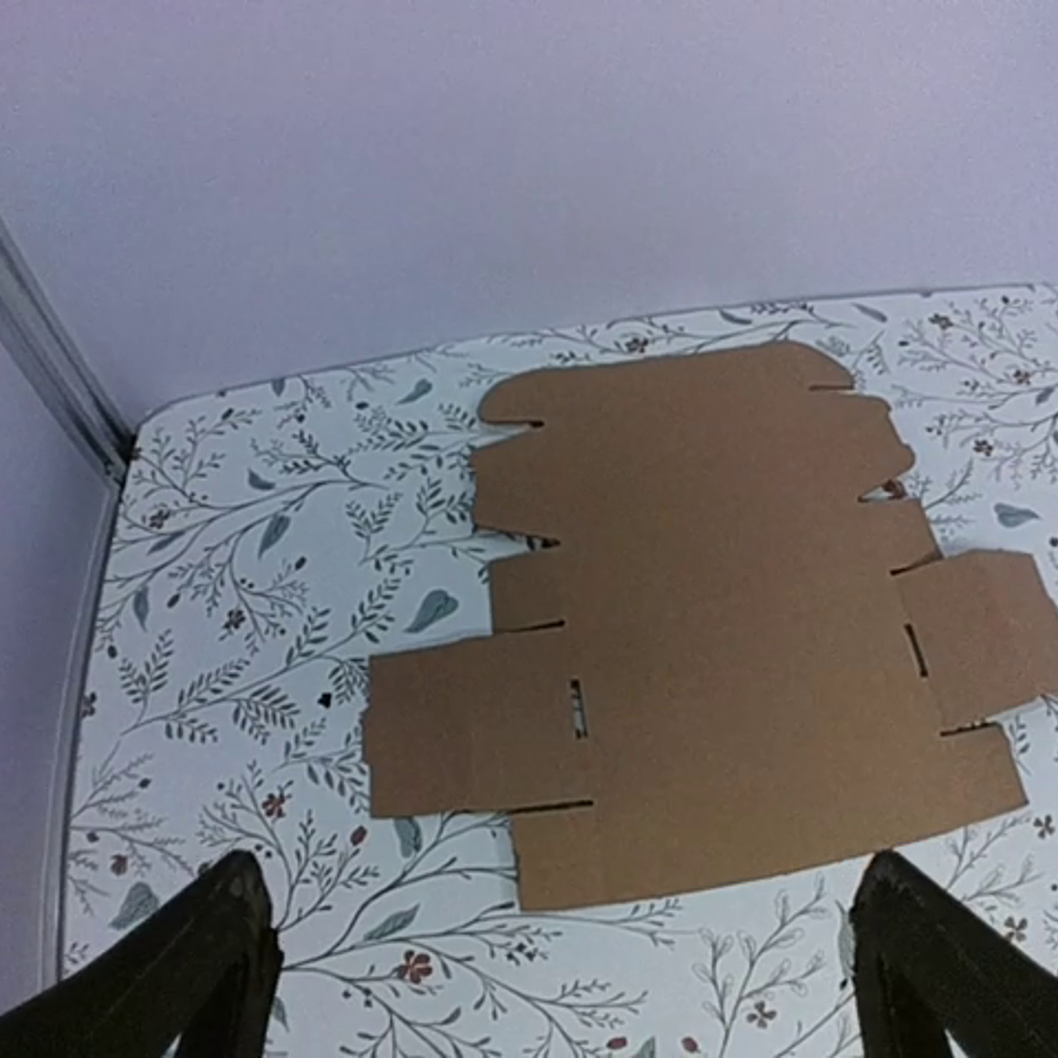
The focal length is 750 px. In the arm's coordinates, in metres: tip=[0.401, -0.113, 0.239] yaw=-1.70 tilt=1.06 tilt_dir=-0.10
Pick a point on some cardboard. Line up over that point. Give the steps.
Cardboard: at (735, 684)
Going straight down, the gripper lands at: (591, 960)
Offset right in the image ≈ 0.073 m
Offset up in the image ≈ 0.130 m
Image right, in the arm's axes = (cos(yaw), sin(yaw)) = (cos(-1.70), sin(-1.70)) = (-0.129, -0.992)
Image up, in the arm's axes = (-sin(yaw), cos(yaw)) = (0.992, -0.129)
Move = offset right · image right + offset up · image up = 0.073 · (-0.129, -0.992) + 0.130 · (0.992, -0.129) = (0.120, -0.089) m
New position = tip + move = (0.401, -0.113) + (0.120, -0.089) = (0.521, -0.202) m
Distance to move = √(0.120² + (-0.089)²) = 0.149 m
Lined up before the move (within 0.02 m)? 0.149 ≥ 0.02, so no
